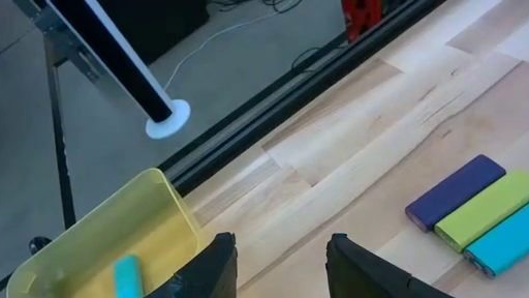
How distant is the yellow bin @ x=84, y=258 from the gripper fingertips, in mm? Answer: 317 mm
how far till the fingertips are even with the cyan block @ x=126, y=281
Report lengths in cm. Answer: 18.1 cm
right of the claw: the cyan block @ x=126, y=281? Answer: no
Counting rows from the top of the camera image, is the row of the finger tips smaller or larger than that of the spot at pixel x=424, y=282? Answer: smaller
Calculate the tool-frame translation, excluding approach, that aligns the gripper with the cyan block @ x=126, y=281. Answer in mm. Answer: 135 mm left, then 143 mm down
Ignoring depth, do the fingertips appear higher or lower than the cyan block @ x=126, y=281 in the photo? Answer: higher
